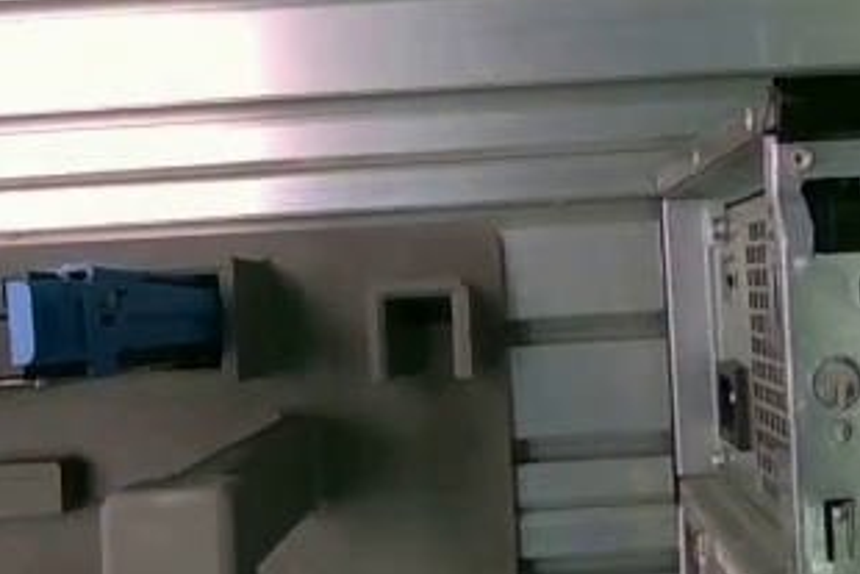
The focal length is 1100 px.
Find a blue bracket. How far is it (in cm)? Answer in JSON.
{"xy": [79, 317], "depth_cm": 22.2}
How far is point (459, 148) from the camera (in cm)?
37.1
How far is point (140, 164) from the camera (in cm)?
37.1
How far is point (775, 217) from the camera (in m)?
0.20
